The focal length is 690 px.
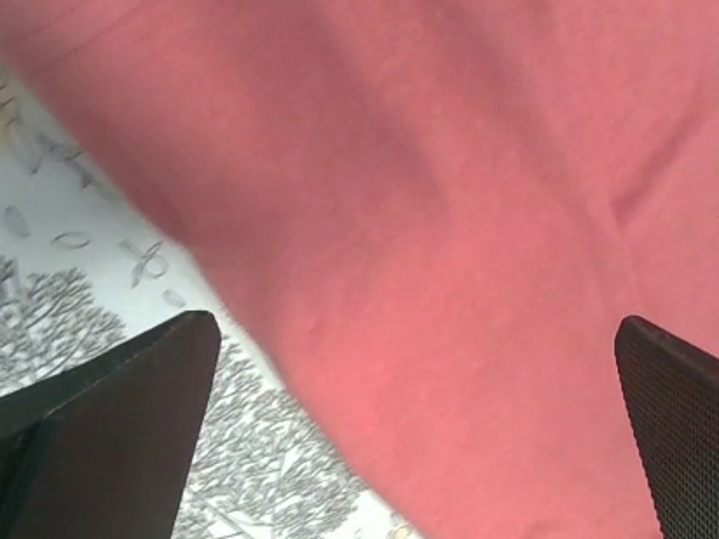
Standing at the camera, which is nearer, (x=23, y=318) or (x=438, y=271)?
(x=23, y=318)

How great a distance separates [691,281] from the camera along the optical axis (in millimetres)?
261

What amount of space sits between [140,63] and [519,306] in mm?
141

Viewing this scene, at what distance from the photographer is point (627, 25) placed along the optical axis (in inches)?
7.72

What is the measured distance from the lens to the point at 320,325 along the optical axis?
0.202 metres

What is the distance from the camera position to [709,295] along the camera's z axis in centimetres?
27.0

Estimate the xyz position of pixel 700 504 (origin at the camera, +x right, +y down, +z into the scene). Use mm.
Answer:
(52, 36, 101)

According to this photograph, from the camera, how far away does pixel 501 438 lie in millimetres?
257

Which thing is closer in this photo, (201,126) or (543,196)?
(201,126)

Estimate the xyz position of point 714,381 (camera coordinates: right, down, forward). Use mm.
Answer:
(53, 17, 98)

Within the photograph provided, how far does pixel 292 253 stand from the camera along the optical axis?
7.38 inches

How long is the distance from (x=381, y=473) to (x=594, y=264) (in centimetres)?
10.4

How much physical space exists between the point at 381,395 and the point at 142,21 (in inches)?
5.19

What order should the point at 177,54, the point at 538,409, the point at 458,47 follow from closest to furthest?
the point at 177,54 → the point at 458,47 → the point at 538,409

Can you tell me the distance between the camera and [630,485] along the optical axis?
12.18 inches

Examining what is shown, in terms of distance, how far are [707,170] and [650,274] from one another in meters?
0.043

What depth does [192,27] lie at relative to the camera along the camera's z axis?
0.498 feet

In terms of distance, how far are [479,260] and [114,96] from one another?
11.6 centimetres

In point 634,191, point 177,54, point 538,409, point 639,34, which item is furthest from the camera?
point 538,409

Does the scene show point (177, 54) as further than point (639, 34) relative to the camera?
No

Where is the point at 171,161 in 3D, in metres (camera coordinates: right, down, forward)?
(-0.044, -0.025, 0.164)

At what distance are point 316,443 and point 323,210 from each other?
81 millimetres

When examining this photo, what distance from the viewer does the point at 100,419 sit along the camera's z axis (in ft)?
0.333
